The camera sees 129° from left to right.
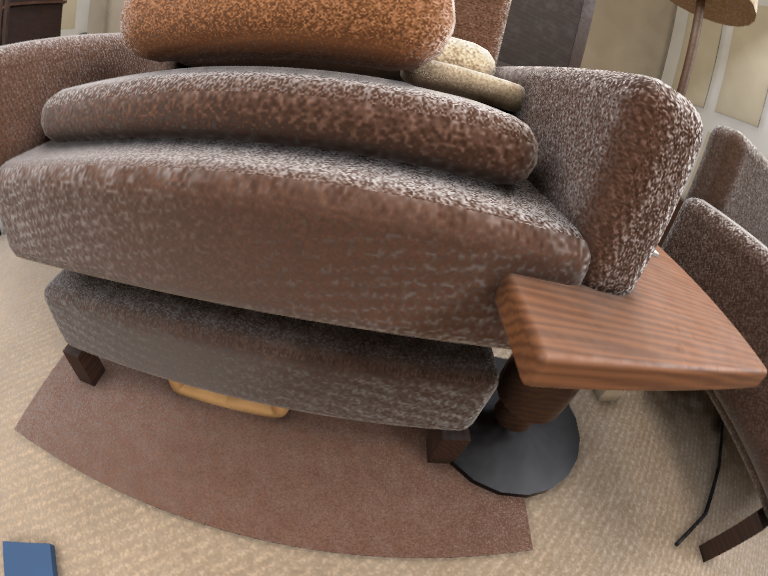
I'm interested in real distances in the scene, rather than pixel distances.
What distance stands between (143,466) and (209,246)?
1.775 feet

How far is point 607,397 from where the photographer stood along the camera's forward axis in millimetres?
899

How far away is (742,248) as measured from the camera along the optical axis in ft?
1.751

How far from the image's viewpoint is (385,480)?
0.633 m

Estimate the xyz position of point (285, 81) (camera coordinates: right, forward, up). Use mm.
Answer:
(-119, 346, 248)

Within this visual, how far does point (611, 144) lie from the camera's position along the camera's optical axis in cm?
30.4

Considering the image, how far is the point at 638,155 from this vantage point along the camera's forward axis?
28.0 cm

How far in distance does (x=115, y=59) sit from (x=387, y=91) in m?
0.719

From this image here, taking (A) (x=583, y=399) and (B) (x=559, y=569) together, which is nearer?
(B) (x=559, y=569)

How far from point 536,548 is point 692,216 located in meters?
1.012

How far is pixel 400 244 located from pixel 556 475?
2.316 feet

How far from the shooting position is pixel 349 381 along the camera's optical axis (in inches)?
20.88

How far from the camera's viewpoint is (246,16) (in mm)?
324

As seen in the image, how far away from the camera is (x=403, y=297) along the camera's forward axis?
391mm

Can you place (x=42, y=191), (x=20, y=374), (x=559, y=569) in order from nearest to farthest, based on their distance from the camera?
1. (x=42, y=191)
2. (x=559, y=569)
3. (x=20, y=374)

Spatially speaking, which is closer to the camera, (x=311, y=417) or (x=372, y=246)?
(x=372, y=246)

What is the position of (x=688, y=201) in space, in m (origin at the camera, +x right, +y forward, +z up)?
(0.964, 0.748, 0.274)

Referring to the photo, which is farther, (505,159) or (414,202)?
(505,159)

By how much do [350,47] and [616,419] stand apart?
1176mm

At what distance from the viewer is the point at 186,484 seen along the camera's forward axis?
0.522 metres

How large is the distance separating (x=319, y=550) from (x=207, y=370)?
39.1 cm

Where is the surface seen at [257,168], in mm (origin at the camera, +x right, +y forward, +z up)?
(-137, 335, 129)

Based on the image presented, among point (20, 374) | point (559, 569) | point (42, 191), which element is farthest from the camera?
point (20, 374)
